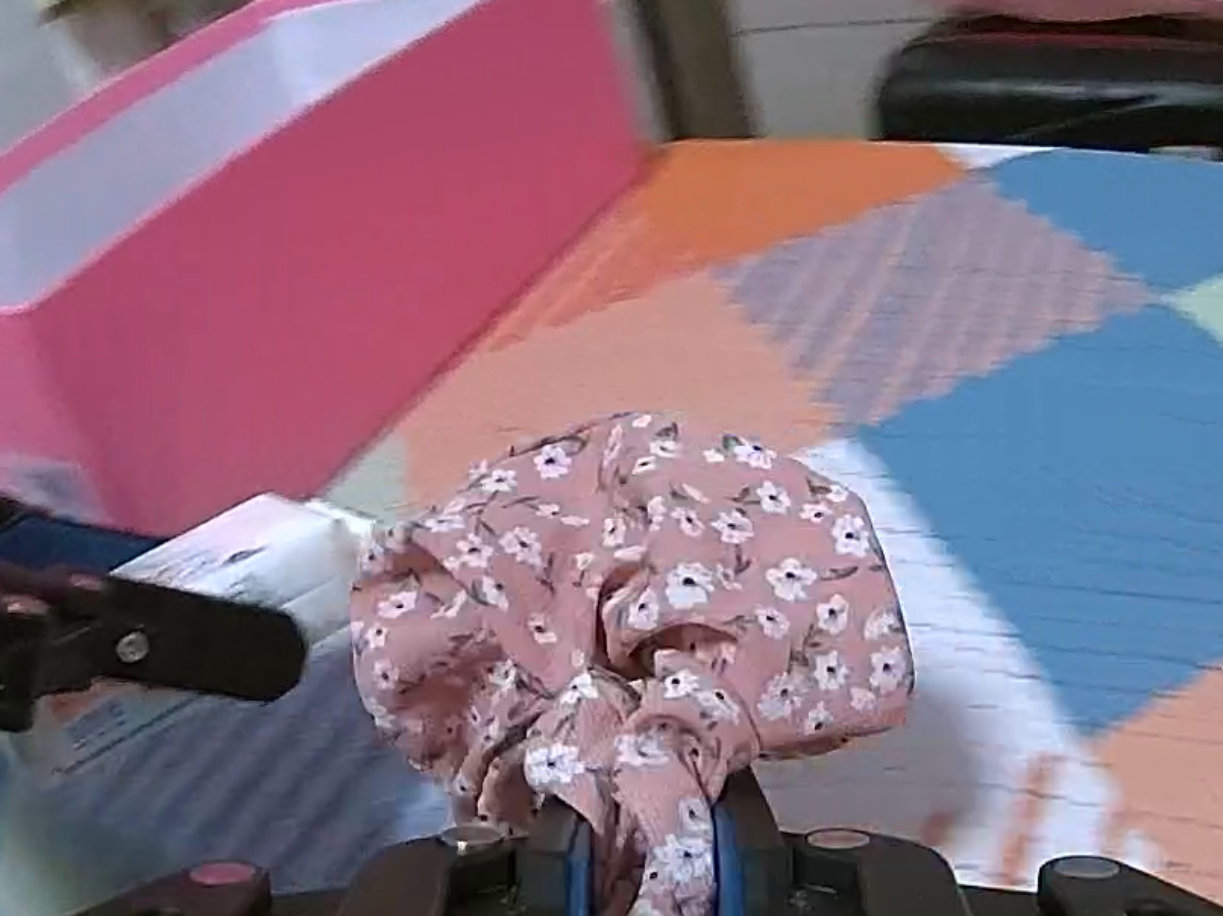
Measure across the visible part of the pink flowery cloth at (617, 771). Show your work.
Physical size: about 5.7 cm
Opposite edges: (457, 809), (905, 705)
Apparent size = sqrt((905 - 457)^2 + (809 - 705)^2) = 460 px
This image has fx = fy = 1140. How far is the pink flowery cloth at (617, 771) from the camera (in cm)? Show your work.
Depth = focal length * physical size / apparent size = 1140 * 5.7 / 460 = 14.1 cm
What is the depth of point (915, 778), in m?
0.221
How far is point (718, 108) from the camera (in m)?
1.313
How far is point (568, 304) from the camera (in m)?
0.407
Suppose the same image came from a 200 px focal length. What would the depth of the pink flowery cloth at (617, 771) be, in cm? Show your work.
Depth = focal length * physical size / apparent size = 200 * 5.7 / 460 = 2.5 cm
